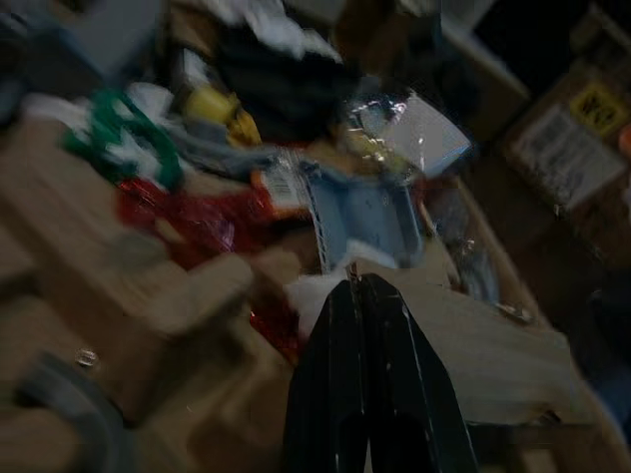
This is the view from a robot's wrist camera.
Operator: Let me know how far beyond point (132,230) point (212,64) sits along the viewing direction. Reply in plain English.
Robot: My estimate is 0.084 meters.
Operator: Let me know how far beyond point (144,185) point (413,248) sits along the viewing direction. Reply in plain English.
Robot: My estimate is 0.063 meters.
Operator: How far would I have to move to get from point (33,155) to point (272,376) in a straight line? Reply in plain English.
Robot: 0.116 meters or so.
Operator: Along the viewing direction, how far away is point (226,349)? Reply in plain English.
Robot: Estimated at 0.137 meters.
Operator: Judge whether point (33,155) lies more than 0.06 meters away from the camera. Return a boolean.
Robot: true
Operator: Can you estimate how far point (144,185) is from point (226,349)? Reply in plain English.
Robot: Roughly 0.069 meters.
Operator: Quick check: how far is point (413,248) from point (132,230)? Reply in plain English.
Robot: Just about 0.138 meters.
Operator: Estimate depth: point (272,376). Reply in plain English.
Robot: About 0.133 meters.
